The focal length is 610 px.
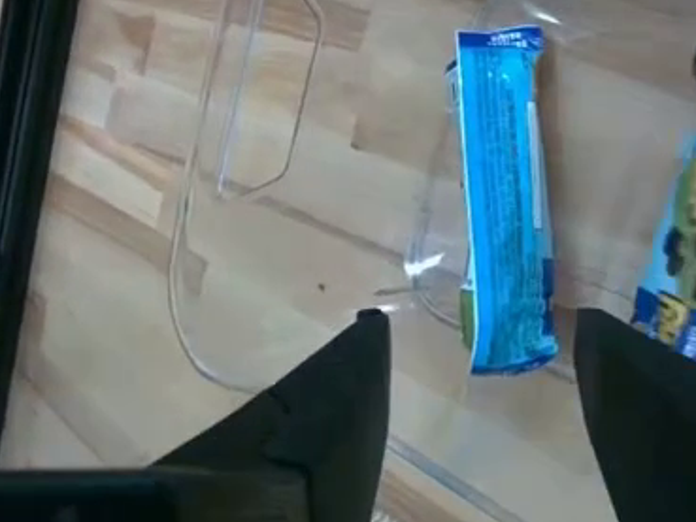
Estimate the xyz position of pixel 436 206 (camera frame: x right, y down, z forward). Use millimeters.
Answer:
(38, -23, 260)

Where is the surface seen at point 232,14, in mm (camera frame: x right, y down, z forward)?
(-63, -138, 350)

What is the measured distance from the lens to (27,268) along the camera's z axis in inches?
20.19

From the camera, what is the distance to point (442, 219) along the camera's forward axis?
258 millimetres

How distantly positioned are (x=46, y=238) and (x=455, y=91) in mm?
384

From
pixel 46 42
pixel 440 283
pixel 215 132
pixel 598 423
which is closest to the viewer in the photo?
pixel 598 423

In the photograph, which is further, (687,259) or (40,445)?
(40,445)

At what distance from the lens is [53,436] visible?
0.49 m

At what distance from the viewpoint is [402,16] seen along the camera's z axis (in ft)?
0.89

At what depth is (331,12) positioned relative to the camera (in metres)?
0.30

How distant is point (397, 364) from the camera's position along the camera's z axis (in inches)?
10.85

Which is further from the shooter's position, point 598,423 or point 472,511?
point 472,511

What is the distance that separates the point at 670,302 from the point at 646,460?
109 mm

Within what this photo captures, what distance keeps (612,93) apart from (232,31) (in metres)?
0.22

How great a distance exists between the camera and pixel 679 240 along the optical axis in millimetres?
166

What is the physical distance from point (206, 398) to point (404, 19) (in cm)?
23.4

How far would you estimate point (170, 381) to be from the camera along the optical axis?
15.40 inches

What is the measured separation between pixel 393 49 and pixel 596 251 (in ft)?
0.43

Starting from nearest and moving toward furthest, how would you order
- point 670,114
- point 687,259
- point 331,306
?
point 687,259
point 670,114
point 331,306

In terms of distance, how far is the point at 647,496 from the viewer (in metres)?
0.08

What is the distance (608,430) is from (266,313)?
0.846 feet

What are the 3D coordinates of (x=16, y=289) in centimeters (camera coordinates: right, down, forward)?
(-25.1, 2.1, 51.2)

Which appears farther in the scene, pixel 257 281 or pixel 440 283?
pixel 257 281
